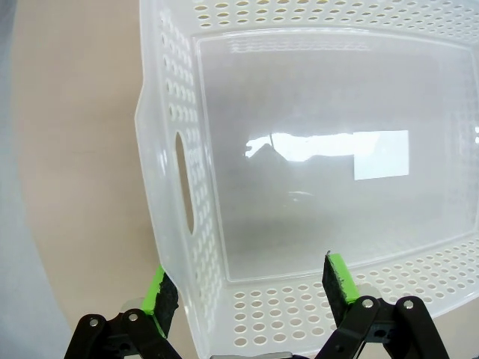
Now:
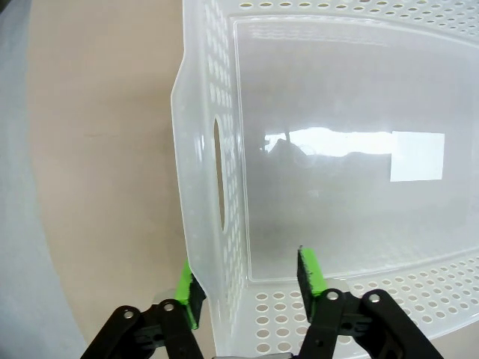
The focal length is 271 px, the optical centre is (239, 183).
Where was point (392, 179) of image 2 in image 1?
[357, 178]
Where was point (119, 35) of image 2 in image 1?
[94, 59]
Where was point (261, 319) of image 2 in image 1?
[239, 316]
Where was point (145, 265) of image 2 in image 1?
[130, 271]
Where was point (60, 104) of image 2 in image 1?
[44, 125]
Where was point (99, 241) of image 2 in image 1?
[87, 251]
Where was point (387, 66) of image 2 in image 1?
[345, 71]
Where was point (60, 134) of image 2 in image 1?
[45, 153]
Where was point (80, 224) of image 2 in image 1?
[68, 237]
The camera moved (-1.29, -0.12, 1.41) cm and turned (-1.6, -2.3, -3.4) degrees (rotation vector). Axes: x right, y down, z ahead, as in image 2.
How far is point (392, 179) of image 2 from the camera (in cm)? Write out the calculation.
In image 1: (357, 178)
Lens distortion: too large to triangulate
Depth ≈ 16.9 cm
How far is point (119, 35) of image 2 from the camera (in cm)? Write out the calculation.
In image 1: (94, 59)
Lens distortion: too large to triangulate
Depth ≈ 15.5 cm
